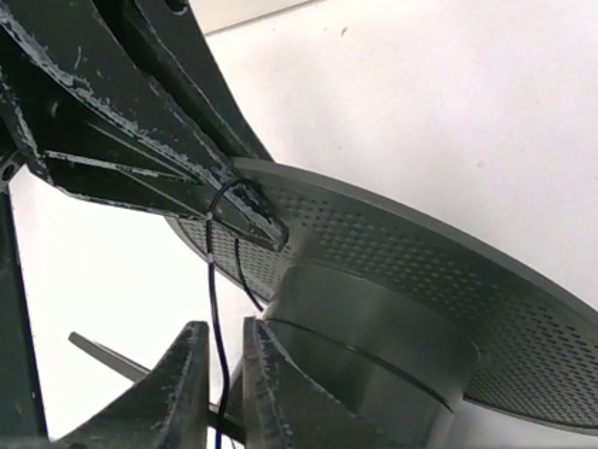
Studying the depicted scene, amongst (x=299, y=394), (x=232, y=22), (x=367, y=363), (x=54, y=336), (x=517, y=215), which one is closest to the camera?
(x=299, y=394)

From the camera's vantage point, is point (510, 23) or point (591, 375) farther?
point (510, 23)

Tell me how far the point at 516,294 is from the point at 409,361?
3.7cm

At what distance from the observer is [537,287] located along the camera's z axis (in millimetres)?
155

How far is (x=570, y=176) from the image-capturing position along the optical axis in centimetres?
35.1

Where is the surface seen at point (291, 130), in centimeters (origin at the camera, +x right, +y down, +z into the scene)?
(-0.6, -6.1, 40.6)

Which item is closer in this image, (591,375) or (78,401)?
(591,375)

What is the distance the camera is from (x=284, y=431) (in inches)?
3.15

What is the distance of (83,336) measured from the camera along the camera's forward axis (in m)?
0.38

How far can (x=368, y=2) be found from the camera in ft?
1.41

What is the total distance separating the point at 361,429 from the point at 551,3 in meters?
0.38

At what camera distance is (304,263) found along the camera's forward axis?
7.82 inches

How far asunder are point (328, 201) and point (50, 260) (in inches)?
12.14

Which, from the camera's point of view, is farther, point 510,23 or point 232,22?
point 232,22

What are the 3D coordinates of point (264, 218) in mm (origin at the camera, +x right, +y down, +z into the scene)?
(-11, -2, 189)

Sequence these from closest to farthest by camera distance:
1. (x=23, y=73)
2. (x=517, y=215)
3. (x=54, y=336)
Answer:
(x=23, y=73) → (x=517, y=215) → (x=54, y=336)

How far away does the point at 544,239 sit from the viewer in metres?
0.34

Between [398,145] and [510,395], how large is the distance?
0.20 metres

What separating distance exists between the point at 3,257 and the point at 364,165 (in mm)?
266

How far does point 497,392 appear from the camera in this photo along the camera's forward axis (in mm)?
221

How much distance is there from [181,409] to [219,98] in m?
0.11

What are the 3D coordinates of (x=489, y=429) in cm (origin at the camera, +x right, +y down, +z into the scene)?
(9.4, 10.3, 31.1)

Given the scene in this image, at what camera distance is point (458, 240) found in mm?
155
